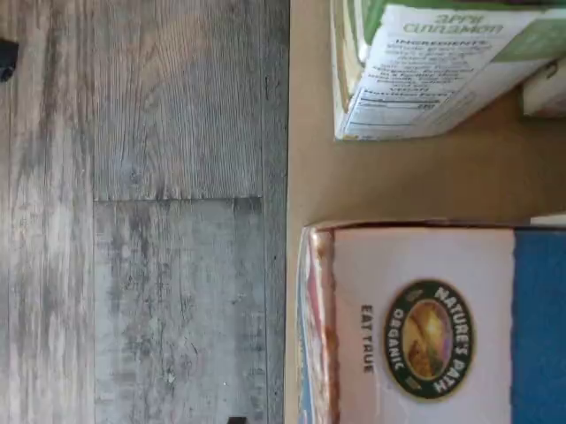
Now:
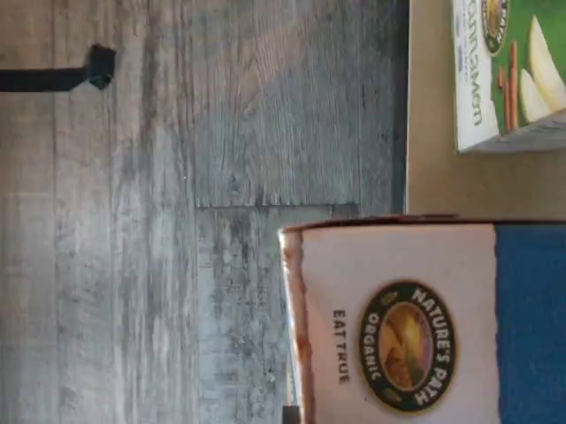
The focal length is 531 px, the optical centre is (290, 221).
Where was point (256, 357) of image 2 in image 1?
[154, 356]
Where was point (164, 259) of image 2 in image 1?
[61, 255]
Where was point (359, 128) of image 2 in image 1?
[262, 120]
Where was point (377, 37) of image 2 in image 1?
[279, 28]
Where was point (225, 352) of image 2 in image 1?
[121, 352]
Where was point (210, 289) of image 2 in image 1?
[107, 286]
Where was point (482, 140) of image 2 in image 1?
[339, 120]
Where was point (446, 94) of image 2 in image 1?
[324, 78]
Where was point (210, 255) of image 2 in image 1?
[108, 251]
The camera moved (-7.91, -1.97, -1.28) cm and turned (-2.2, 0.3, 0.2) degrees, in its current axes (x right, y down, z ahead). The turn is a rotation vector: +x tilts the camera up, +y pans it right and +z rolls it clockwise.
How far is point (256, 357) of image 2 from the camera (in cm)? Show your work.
Same point in image 1: (154, 356)
Lens distortion: small
Corrected for the turn = (154, 356) rotated by (2.2, -0.3, -0.2) degrees = (153, 335)
Shift in x = 153 - 256 = -103 px
Pixels from centre = 153 - 290 = -137 px
Depth = (focal length * move right - pixels from centre * move ahead) / shift = (531 * (-7.91) - (-137) * (-1.28)) / (-103) = (-4200.21 - 175.36) / (-103) = -4375.57 / (-103) = 42.5 cm
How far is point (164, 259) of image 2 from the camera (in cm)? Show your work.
Same point in image 1: (61, 255)
Lens distortion: small
Corrected for the turn = (61, 255) rotated by (2.2, -0.3, -0.2) degrees = (58, 235)
Shift in x = 58 - 164 = -106 px
Pixels from centre = 58 - 290 = -232 px
Depth = (focal length * move right - pixels from centre * move ahead) / shift = (531 * (-7.91) - (-232) * (-1.28)) / (-106) = (-4200.21 - 296.96) / (-106) = -4497.17 / (-106) = 42.4 cm
